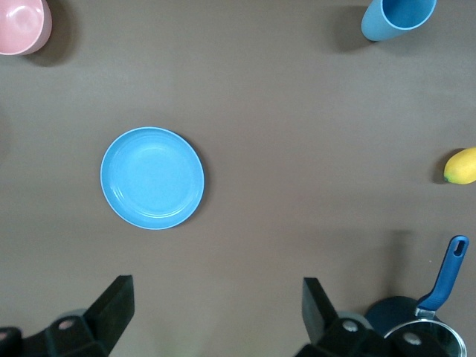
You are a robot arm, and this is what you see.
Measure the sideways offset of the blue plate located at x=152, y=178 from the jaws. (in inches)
6.2 inches left, roughly.
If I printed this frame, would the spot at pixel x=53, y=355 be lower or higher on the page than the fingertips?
In the frame, the spot at pixel x=53, y=355 appears lower than the fingertips.
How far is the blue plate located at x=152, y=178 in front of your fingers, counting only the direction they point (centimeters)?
Estimated 40.4 centimeters.
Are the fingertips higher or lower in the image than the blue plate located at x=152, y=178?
In the image, the fingertips appear lower than the blue plate located at x=152, y=178.
